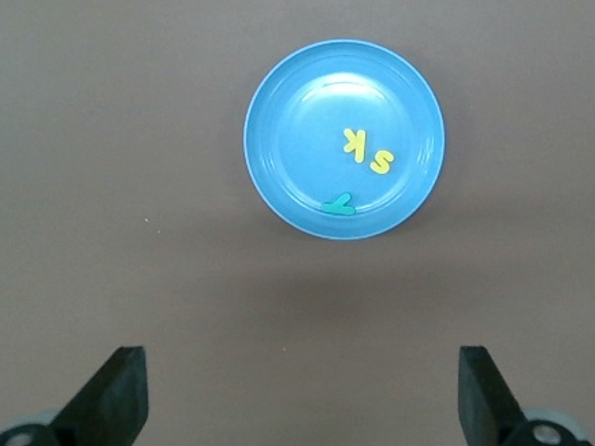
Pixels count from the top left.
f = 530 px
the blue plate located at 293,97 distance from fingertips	39.0 centimeters
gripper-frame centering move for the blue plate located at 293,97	left: 3.5 centimeters, up: 9.0 centimeters
